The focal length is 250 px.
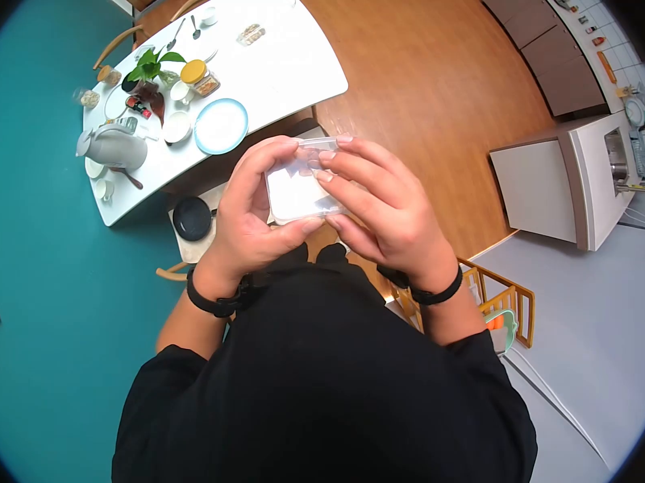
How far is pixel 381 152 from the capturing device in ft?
0.660

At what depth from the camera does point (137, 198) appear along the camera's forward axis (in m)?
0.783

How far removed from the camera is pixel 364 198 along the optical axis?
0.191 m

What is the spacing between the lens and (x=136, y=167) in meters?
0.751

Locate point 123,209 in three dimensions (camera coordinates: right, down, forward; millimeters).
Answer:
(-834, -141, 784)

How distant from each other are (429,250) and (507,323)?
0.751 meters

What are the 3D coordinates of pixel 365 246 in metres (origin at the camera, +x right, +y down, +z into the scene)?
(0.038, 0.004, 0.219)

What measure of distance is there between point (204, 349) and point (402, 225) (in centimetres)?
31.1

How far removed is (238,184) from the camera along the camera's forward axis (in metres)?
0.194

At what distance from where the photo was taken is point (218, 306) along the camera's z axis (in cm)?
27.8

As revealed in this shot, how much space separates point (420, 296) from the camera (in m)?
0.294

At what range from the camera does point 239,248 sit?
0.226m

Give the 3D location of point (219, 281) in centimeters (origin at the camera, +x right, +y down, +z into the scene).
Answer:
(-11.3, 4.3, 25.4)

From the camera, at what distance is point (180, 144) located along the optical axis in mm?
744
